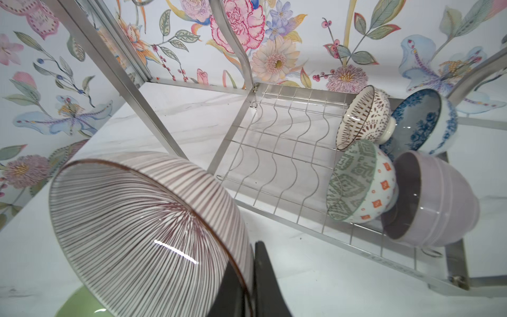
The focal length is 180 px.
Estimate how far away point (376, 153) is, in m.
0.217
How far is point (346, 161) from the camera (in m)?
0.305
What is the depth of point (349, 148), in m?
0.293
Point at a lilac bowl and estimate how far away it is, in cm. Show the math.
Position in the image: (433, 214)
Opposite edges: (423, 246), (442, 161)
Apparent size = √((442 − 423)² + (246 − 161)²) = 87 px
True size ≈ 9.2 cm
Distance = focal length × true size ÷ apparent size = 180 × 9.2 ÷ 87 = 19.0 cm
